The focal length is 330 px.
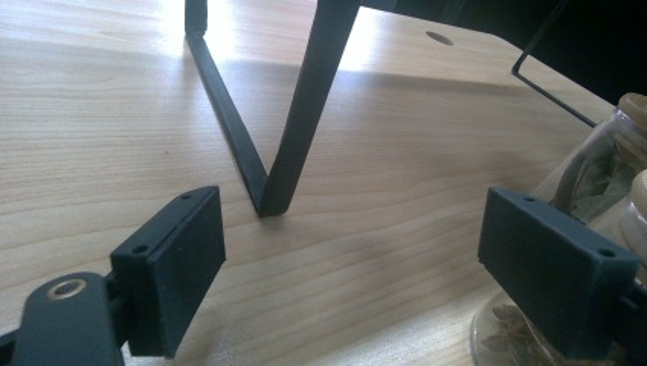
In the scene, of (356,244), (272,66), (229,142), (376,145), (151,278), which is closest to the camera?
(151,278)

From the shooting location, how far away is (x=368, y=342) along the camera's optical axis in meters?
0.122

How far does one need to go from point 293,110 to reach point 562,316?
0.293ft

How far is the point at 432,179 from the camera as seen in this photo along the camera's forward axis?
214 mm

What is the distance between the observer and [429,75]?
0.364 m

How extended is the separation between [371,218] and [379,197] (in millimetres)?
19

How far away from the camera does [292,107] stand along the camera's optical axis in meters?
0.109

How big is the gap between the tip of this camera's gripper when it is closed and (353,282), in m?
0.044

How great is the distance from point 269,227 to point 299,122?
5.5 centimetres

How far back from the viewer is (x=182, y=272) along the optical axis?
0.073 meters

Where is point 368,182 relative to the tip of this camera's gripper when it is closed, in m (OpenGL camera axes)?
(0.016, 0.007, -0.079)

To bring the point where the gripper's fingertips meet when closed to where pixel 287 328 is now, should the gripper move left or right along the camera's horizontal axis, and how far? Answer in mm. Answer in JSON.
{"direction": "left", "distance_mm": 23}

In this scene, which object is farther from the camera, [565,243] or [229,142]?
[229,142]

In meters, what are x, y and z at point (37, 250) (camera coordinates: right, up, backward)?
(-0.095, -0.023, -0.110)

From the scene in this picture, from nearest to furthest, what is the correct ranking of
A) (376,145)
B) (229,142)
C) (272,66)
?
(229,142)
(376,145)
(272,66)

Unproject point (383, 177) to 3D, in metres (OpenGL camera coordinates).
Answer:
(0.037, 0.003, -0.199)

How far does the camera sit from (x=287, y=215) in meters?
0.155

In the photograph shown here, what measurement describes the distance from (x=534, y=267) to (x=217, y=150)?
0.146 metres

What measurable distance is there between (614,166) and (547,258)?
0.454 ft

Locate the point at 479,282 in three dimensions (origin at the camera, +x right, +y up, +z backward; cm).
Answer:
(7.7, -4.9, -16.1)

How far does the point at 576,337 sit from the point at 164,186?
14.8 cm

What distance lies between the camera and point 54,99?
0.163 metres

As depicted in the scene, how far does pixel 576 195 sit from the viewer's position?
18.3cm

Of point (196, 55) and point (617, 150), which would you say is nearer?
point (617, 150)

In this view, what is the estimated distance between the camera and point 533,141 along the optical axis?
317 millimetres

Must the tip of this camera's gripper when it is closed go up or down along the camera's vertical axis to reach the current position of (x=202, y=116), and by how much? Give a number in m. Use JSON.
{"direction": "up", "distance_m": 0.044}
